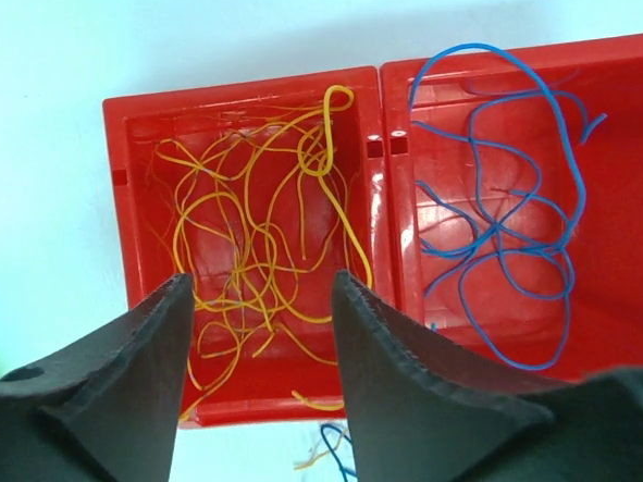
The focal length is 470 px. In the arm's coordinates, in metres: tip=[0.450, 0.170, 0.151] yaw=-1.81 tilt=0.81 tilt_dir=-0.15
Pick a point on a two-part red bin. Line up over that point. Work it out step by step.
Two-part red bin: at (625, 73)
Going straight down, the gripper lands at: (284, 239)
Gap right in the picture: about 0.147 m
Gap up in the picture: about 0.078 m
Picture right, in the arm's axes = (cos(yaw), sin(yaw)) = (cos(-1.81), sin(-1.81)) = (-0.237, -0.972)
Picture up, in the arm's axes = (-sin(yaw), cos(yaw)) = (0.972, -0.237)
Move = gap right * picture right + gap up * picture up = 0.147 * (-0.237, -0.972) + 0.078 * (0.972, -0.237) = (0.041, -0.161) m
Target = tip + move = (0.450, 0.170) + (0.041, -0.161) = (0.491, 0.009) m
Distance to move = sqrt(0.041^2 + (-0.161)^2) = 0.166 m
Lined up before the move (within 0.02 m)? 0.166 >= 0.02, so no
